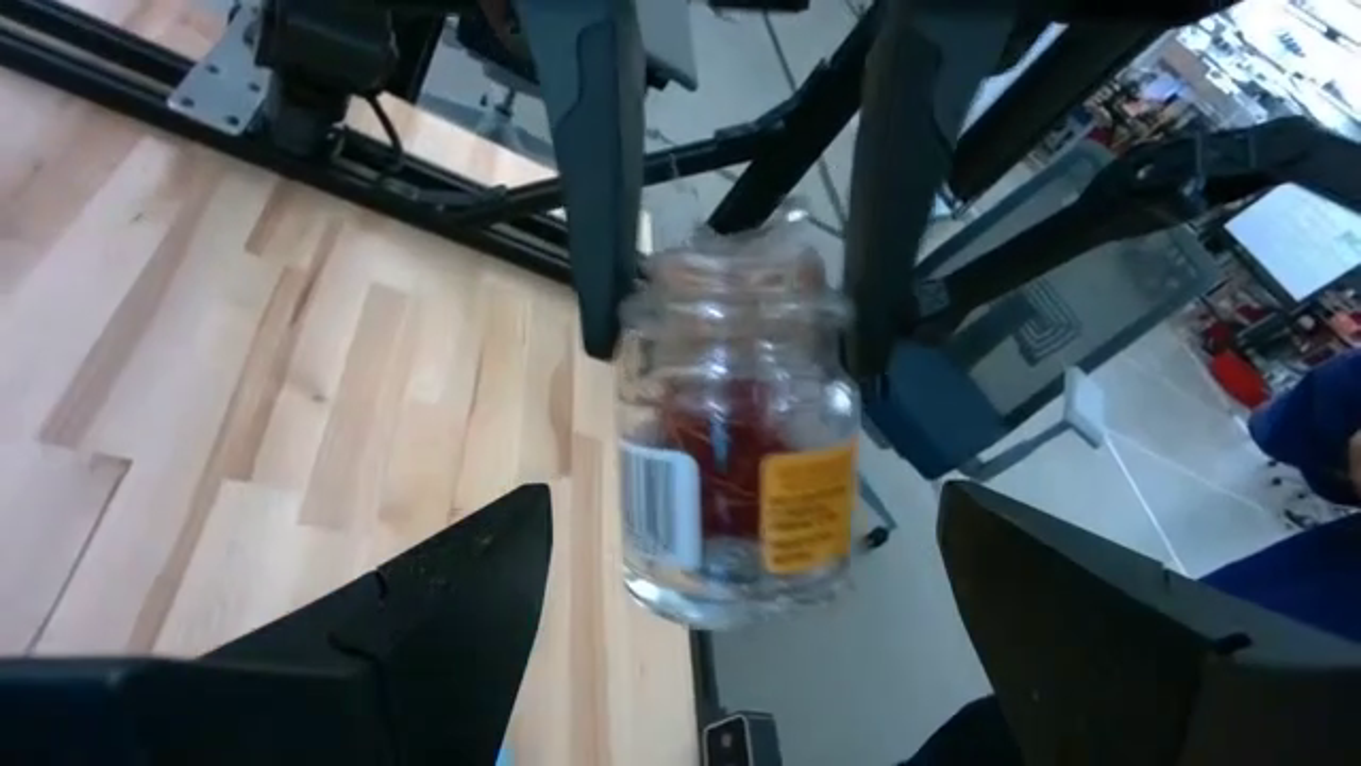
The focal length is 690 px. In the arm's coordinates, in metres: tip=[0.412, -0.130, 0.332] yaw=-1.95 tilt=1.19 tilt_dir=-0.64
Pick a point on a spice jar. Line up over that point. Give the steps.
Spice jar: at (738, 396)
Going straight down, the gripper lands at: (749, 509)
Error right in the image ≈ -0.011 m
Error up in the image ≈ 0.009 m
Image right, in the arm's axes = (cos(yaw), sin(yaw)) = (cos(-1.95), sin(-1.95)) = (-0.370, -0.929)
Image up, in the arm's axes = (-sin(yaw), cos(yaw)) = (0.929, -0.370)
Move = error right × image right + error up × image up = -0.011 × (-0.370, -0.929) + 0.009 × (0.929, -0.370) = (0.012, 0.007) m
New position = tip + move = (0.412, -0.130) + (0.012, 0.007) = (0.424, -0.123) m
Distance to move = √(0.012² + 0.007²) = 0.014 m
Lined up already (within 0.02 m)? 0.014 < 0.02, so yes
